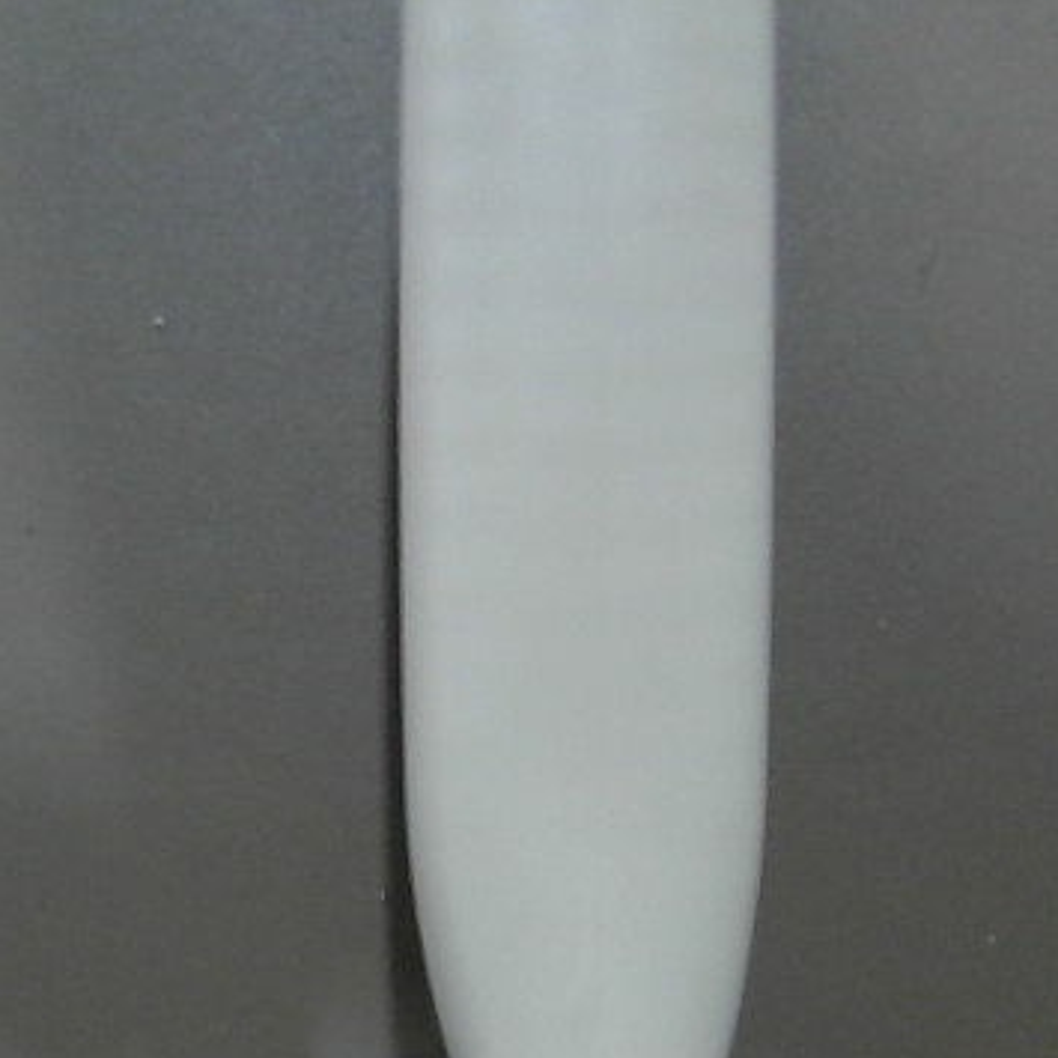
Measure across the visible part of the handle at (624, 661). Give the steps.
True span: about 4.3 cm
Edge pixels: (403, 661), (770, 661)
Span in the image = 770 - 403 = 367 px
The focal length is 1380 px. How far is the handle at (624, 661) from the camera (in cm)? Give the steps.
Distance from the camera = focal length * true span / span in the image = 1380 * 4.3 / 367 = 16.2 cm
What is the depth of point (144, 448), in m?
0.198
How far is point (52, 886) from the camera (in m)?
0.199
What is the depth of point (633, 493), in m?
0.155
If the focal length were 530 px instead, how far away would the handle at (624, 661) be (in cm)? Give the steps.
Distance from the camera = focal length * true span / span in the image = 530 * 4.3 / 367 = 6.2 cm
